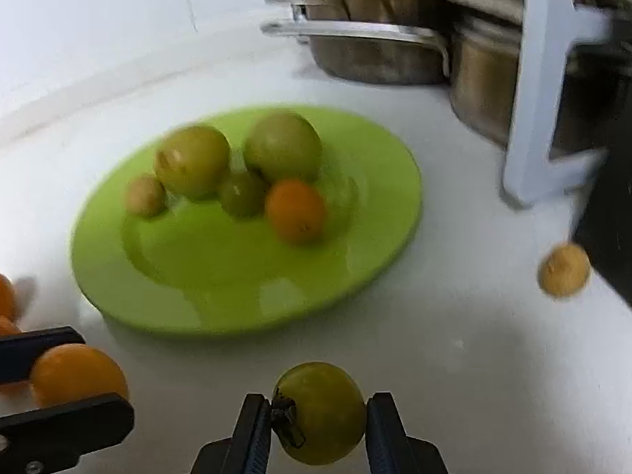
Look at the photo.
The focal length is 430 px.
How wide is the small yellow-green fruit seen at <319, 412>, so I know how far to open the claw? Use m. 0.026 metres
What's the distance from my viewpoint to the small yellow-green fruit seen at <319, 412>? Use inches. 4.3 inches
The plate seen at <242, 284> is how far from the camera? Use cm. 21.7 centimetres
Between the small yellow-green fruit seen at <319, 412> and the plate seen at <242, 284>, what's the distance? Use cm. 11.9 centimetres
